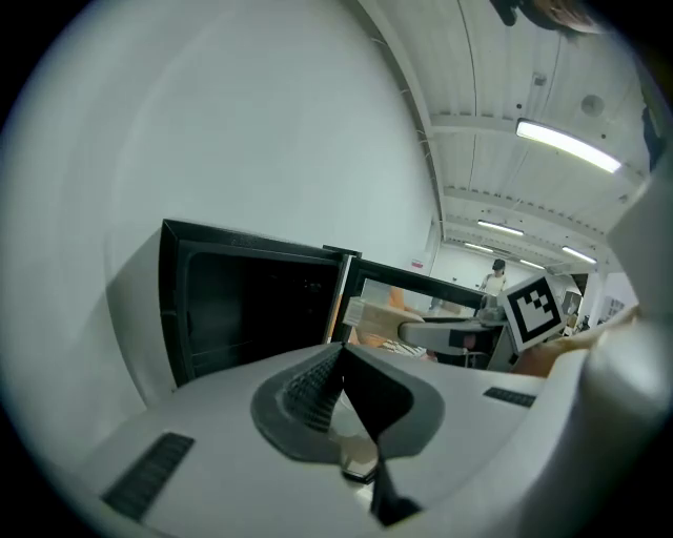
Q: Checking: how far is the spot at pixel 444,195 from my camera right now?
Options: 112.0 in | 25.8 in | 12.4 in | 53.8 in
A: 112.0 in
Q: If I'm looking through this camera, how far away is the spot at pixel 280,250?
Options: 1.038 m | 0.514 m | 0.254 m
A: 0.254 m
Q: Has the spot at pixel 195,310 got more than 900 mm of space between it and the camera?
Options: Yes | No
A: No
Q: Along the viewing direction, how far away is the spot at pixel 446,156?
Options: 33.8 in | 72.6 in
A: 72.6 in
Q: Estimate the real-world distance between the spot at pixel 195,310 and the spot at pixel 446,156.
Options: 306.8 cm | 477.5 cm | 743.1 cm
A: 306.8 cm
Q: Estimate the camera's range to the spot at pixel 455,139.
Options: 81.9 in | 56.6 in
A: 56.6 in
